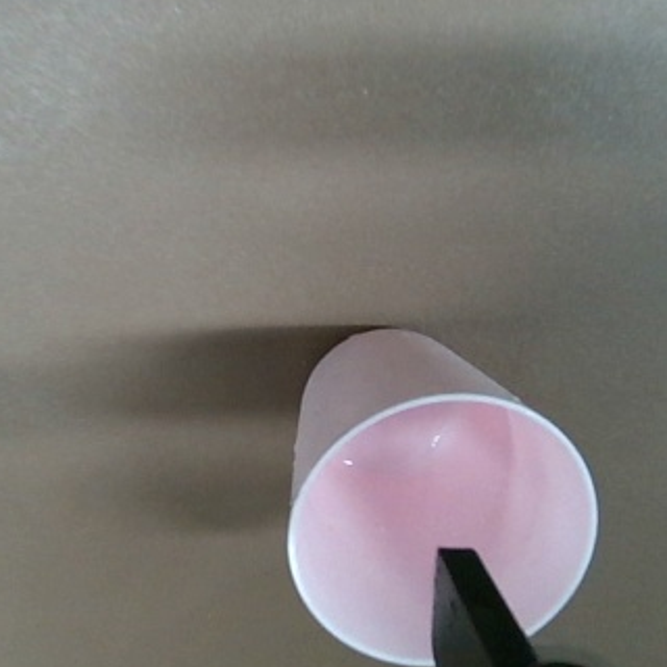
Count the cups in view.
There is one cup.
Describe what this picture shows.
A pale cup with a pinkish inside stands on a plain brownish-grey surface, with a dark gripper finger reaching over its rim from the bottom of the view.
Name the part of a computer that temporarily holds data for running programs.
RAM (random-access memory)
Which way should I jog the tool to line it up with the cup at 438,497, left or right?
right
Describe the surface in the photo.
It is a plain, smooth, brownish-grey surface with soft shadows across it.
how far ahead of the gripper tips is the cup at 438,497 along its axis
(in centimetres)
9.6 cm
